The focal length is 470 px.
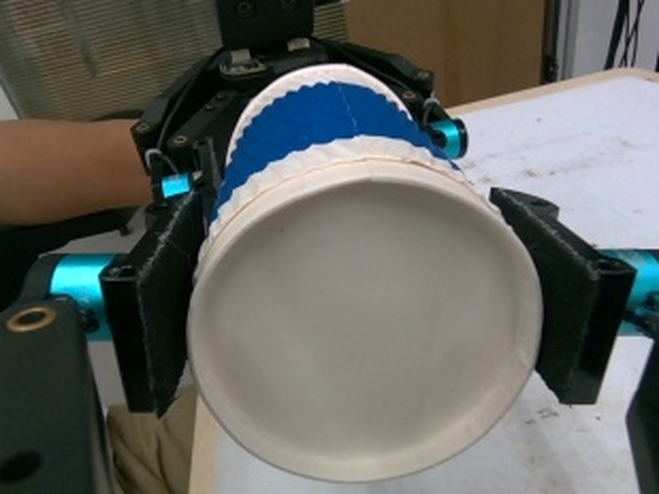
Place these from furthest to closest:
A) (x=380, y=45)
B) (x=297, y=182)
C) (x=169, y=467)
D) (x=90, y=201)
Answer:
(x=380, y=45) > (x=90, y=201) > (x=169, y=467) > (x=297, y=182)

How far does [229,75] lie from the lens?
0.20 meters

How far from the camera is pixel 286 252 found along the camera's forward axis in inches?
2.80

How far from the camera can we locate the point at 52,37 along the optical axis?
204.3 cm

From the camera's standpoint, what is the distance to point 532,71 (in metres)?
1.86

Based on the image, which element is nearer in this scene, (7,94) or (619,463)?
(619,463)

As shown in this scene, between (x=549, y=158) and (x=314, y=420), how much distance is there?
16.70 inches

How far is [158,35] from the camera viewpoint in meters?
2.08

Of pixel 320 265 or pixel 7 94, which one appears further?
pixel 7 94

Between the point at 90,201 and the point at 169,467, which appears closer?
the point at 169,467

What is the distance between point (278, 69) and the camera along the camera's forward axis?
0.649 ft

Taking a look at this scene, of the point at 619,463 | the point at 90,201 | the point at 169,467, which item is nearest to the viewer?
the point at 619,463

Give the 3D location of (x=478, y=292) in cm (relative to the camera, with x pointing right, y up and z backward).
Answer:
(2.5, -0.8, -7.8)

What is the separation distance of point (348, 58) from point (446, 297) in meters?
0.16

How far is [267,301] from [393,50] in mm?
1895

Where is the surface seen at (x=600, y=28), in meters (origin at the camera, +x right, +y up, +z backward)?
(0.981, 0.795, -1.717)

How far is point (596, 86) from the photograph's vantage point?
573mm

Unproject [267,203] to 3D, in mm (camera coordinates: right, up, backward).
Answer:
(-9, 7, -69)

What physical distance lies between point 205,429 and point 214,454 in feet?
0.06

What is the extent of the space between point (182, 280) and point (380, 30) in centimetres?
187.3

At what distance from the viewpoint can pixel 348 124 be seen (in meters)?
0.09

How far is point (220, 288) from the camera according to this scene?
73mm
